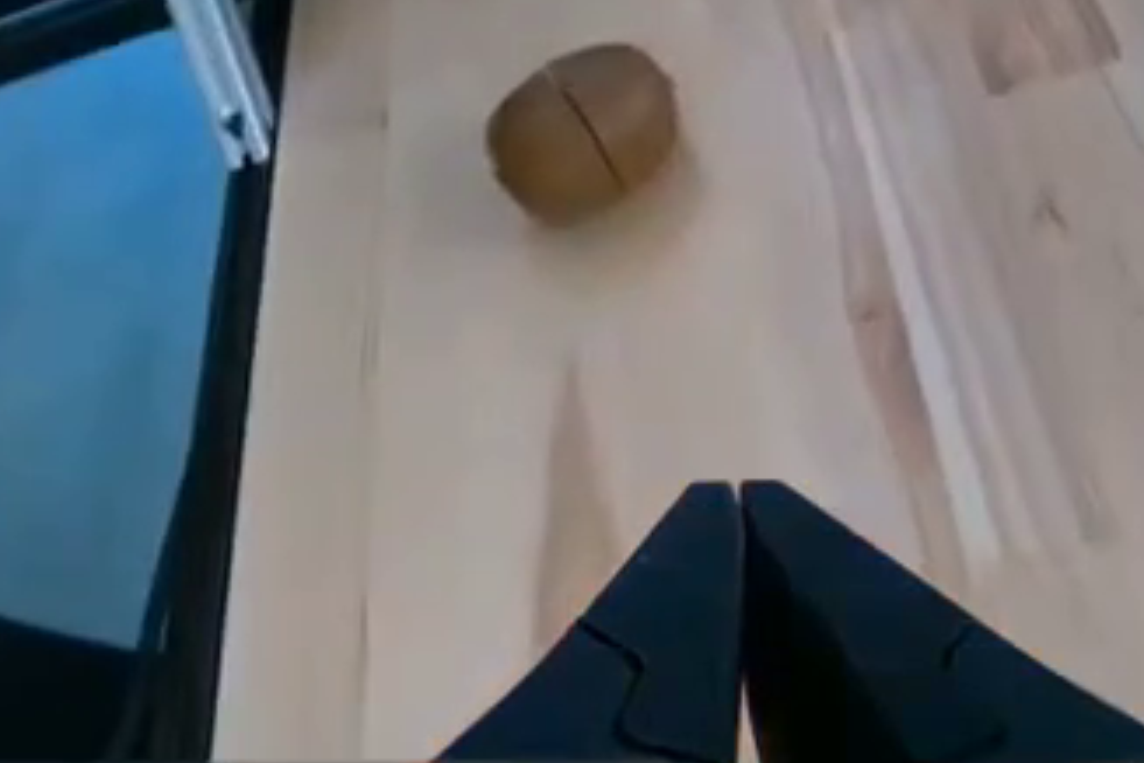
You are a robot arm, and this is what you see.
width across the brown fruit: 0.06 m
